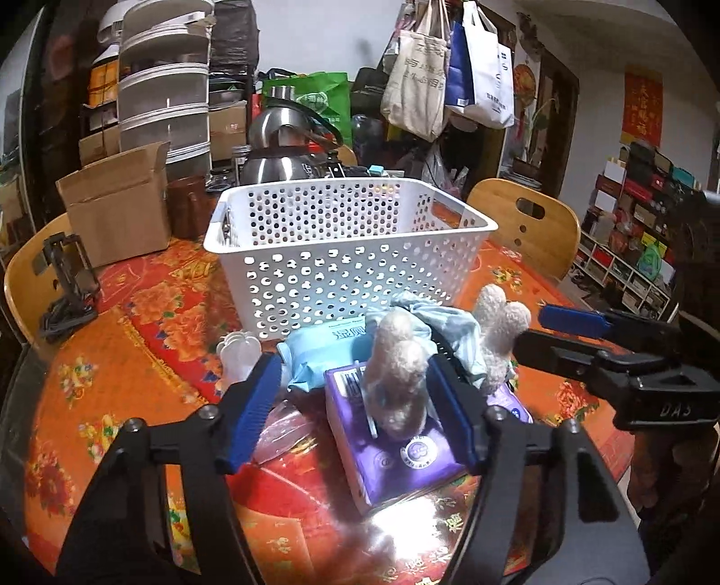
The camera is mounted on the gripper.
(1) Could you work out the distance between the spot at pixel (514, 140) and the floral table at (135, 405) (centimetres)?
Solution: 262.8cm
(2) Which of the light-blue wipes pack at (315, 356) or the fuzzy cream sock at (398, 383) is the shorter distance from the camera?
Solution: the fuzzy cream sock
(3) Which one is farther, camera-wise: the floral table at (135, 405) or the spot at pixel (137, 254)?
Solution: the spot at pixel (137, 254)
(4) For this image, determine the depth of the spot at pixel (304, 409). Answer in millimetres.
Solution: 219mm
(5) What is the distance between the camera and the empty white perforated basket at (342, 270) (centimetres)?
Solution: 24.1cm
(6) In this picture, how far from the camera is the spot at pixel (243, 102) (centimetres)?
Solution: 79.9cm
